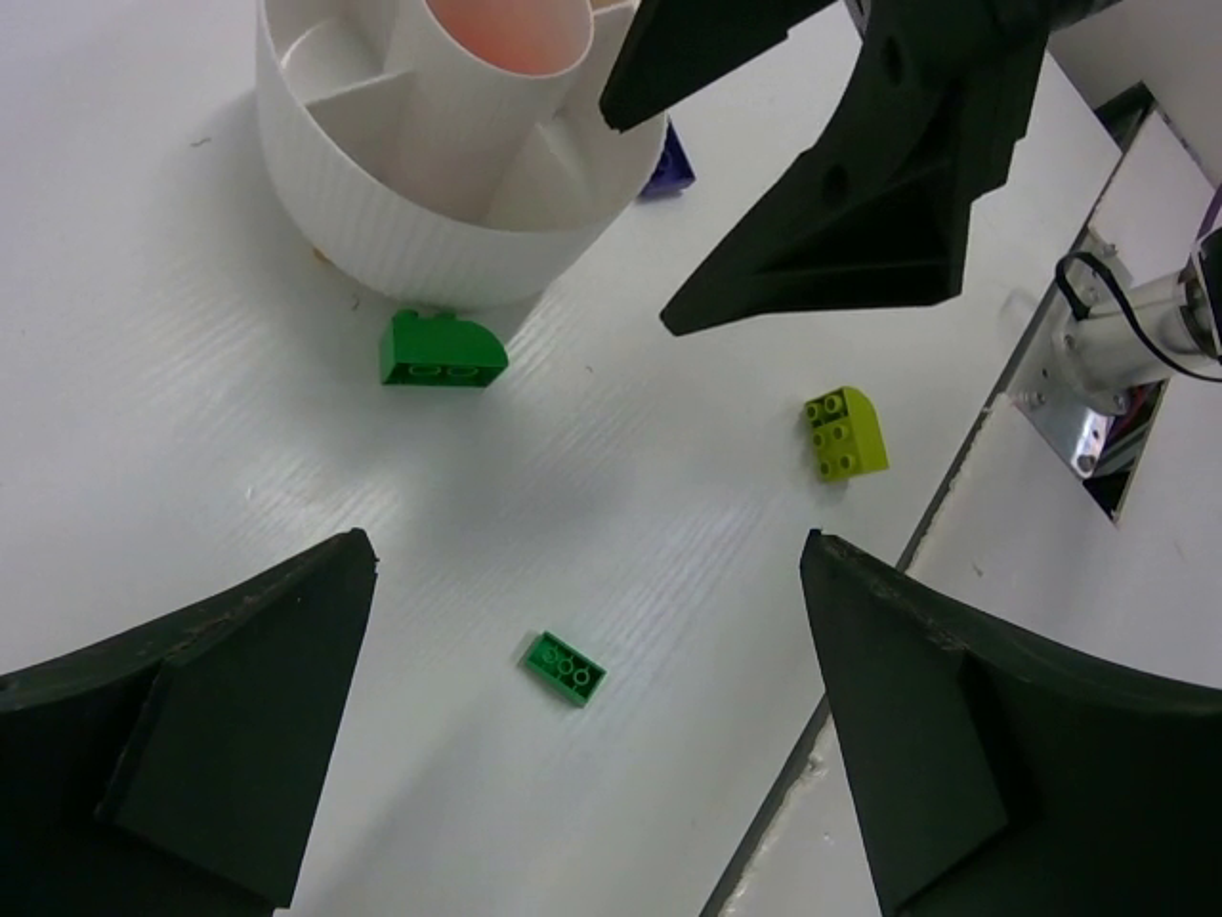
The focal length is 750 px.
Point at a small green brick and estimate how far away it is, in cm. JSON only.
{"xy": [554, 660], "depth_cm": 31.4}
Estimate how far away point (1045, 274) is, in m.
0.55
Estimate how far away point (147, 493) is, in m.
0.27
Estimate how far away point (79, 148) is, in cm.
28.6
